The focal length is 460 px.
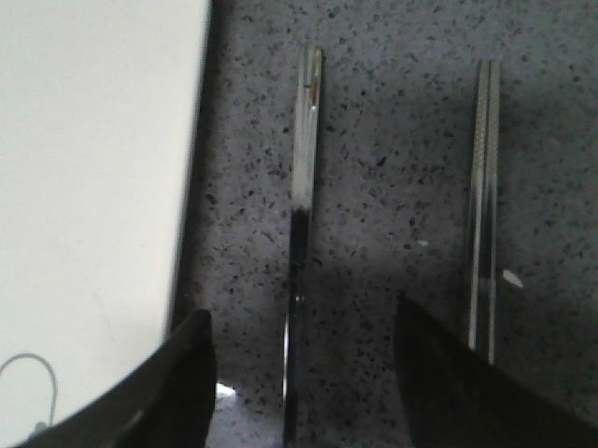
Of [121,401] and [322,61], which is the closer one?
[121,401]

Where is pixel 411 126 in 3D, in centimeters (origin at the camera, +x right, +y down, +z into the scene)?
(4.1, -3.1, 16.2)

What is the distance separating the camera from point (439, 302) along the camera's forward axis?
0.507 feet

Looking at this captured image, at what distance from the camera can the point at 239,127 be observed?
16.6cm

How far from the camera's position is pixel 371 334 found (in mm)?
155

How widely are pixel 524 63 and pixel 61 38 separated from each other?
169 mm

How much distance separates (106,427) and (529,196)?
0.143 metres

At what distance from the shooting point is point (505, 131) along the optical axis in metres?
0.159

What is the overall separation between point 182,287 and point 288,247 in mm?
40

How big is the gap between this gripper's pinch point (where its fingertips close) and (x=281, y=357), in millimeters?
44

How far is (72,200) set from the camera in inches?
6.58

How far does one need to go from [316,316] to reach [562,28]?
13.2cm

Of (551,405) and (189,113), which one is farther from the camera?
(189,113)

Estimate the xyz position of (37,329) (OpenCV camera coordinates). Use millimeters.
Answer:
(-91, 41, 163)

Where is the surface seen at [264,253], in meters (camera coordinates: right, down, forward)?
(-0.011, 0.014, 0.161)

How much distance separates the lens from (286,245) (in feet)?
0.526

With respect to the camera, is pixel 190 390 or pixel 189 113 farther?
pixel 189 113

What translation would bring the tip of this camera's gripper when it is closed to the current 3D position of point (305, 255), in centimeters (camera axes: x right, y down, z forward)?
(0.0, -1.7, 4.2)

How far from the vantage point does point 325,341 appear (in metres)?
0.156

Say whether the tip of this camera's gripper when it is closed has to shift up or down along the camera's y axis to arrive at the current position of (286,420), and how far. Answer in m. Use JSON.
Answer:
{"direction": "down", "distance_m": 0.037}

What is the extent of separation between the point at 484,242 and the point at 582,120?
0.054 m

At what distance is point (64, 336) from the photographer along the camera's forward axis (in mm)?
162

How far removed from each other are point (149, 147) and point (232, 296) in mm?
62

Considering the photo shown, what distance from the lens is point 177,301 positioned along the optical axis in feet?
0.529

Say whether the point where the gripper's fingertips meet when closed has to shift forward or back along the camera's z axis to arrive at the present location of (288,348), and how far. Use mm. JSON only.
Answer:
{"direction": "forward", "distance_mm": 39}
